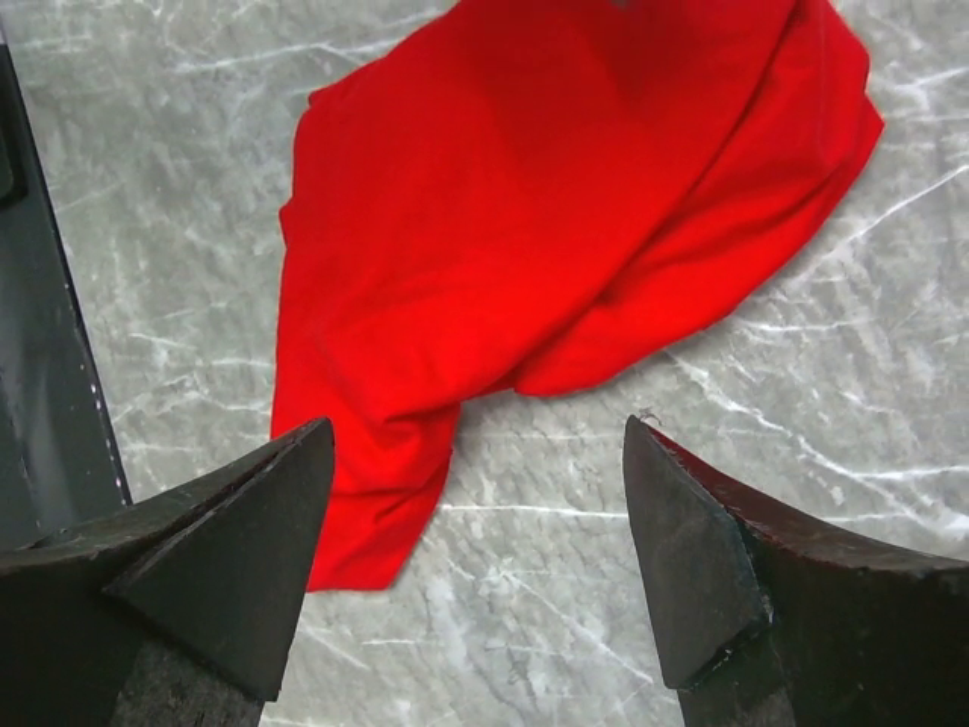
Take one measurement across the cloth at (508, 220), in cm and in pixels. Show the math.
Actual size ≈ 20.4 cm
Edges: (379, 60), (626, 367)
Apparent size = √((626 - 379)² + (367 - 60)²) = 394 px
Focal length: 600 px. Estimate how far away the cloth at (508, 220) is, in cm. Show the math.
Distance from the camera = focal length × actual size / apparent size = 600 × 20.4 / 394 = 31.1 cm
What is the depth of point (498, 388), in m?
0.315
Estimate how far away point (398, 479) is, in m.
0.305
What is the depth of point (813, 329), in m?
0.306
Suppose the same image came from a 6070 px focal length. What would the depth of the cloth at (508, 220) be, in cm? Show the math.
Distance from the camera = focal length × actual size / apparent size = 6070 × 20.4 / 394 = 314.3 cm
